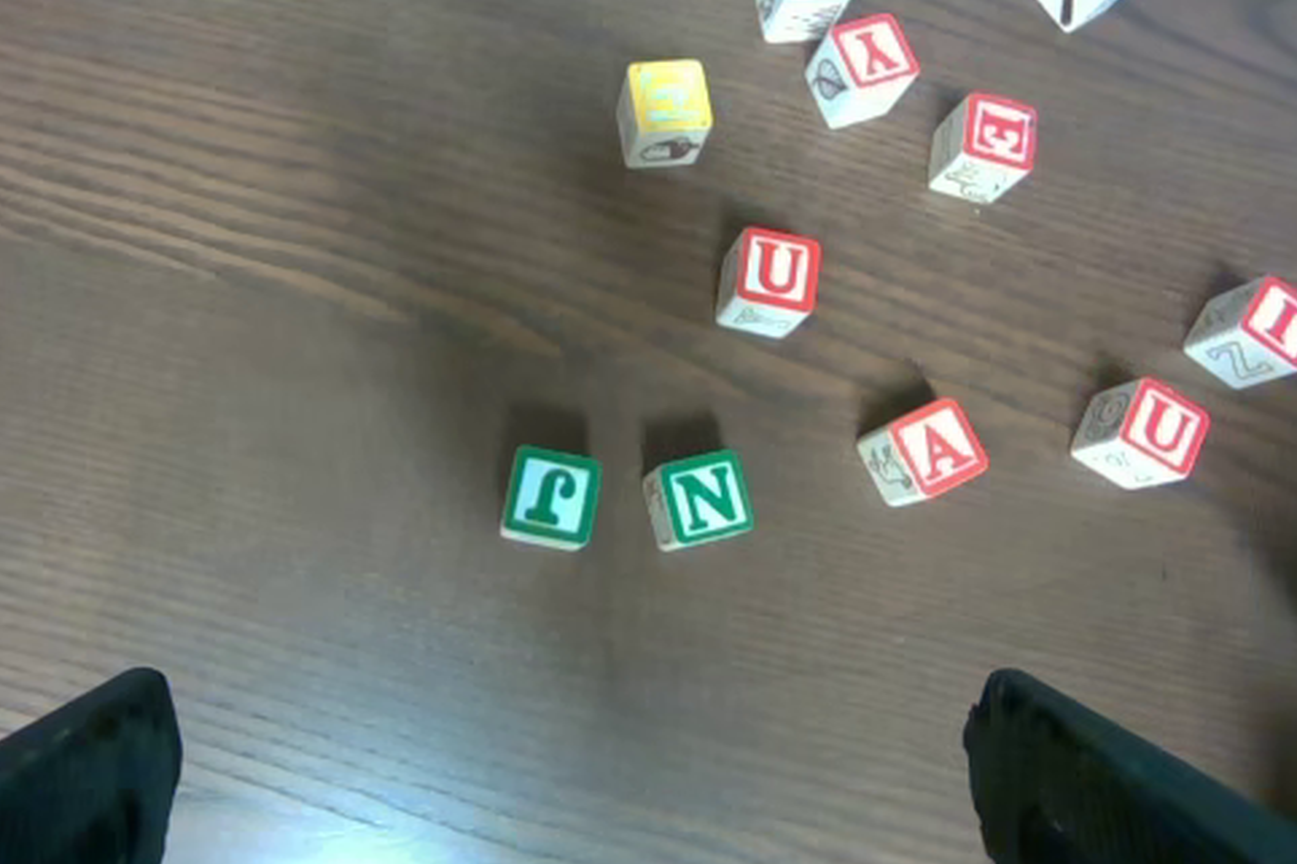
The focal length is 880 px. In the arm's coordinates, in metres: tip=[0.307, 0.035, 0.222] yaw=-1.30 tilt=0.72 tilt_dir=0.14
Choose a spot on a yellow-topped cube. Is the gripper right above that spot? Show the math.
Yellow-topped cube: pixel (663, 114)
Where the gripper would land: (487, 667)
Error right in the image ≈ 0.062 m
Error up in the image ≈ 0.211 m
Image right, in the arm's axes = (cos(yaw), sin(yaw)) = (cos(-1.30), sin(-1.30)) = (0.267, -0.964)
Image up, in the arm's axes = (-sin(yaw), cos(yaw)) = (0.964, 0.267)
Move = error right × image right + error up × image up = 0.062 × (0.267, -0.964) + 0.211 × (0.964, 0.267) = (0.220, -0.003) m
Goal = tip + move = (0.307, 0.035) + (0.220, -0.003) = (0.527, 0.032) m
Length of the move = √(0.220² + (-0.003)²) = 0.220 m
Lined up (within 0.02 m)? 0.220 ≥ 0.02, so no
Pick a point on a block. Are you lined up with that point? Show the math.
Block: pixel (1142, 426)
Where the gripper would land: (487, 667)
Error right in the image ≈ 0.245 m
Error up in the image ≈ 0.090 m
Image right, in the arm's axes = (cos(yaw), sin(yaw)) = (cos(-1.30), sin(-1.30)) = (0.267, -0.964)
Image up, in the arm's axes = (-sin(yaw), cos(yaw)) = (0.964, 0.267)
Move = error right × image right + error up × image up = 0.245 × (0.267, -0.964) + 0.090 × (0.964, 0.267) = (0.152, -0.212) m
Goal = tip + move = (0.307, 0.035) + (0.152, -0.212) = (0.459, -0.177) m
Length of the move = √(0.152² + (-0.212)²) = 0.261 m
Lined up (within 0.02 m)? 0.261 ≥ 0.02, so no
